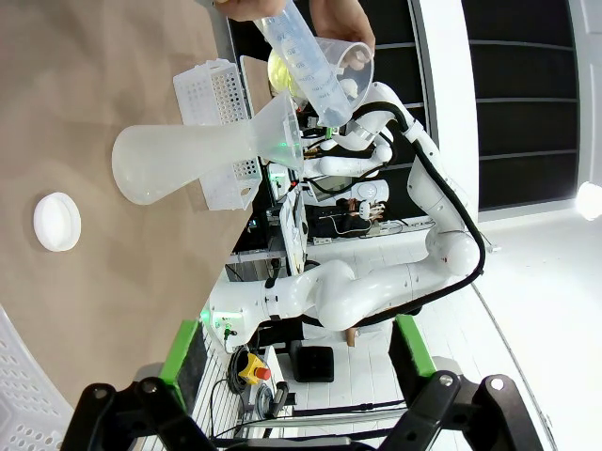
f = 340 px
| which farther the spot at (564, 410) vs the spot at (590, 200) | spot at (590, 200) |
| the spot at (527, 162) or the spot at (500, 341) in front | spot at (500, 341) |
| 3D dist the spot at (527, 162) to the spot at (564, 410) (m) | 3.7 |
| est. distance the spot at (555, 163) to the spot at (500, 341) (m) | 3.3 |
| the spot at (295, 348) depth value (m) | 3.2 |
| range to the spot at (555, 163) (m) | 4.2 |
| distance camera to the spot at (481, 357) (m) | 2.7 |
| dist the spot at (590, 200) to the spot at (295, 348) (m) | 3.3 |
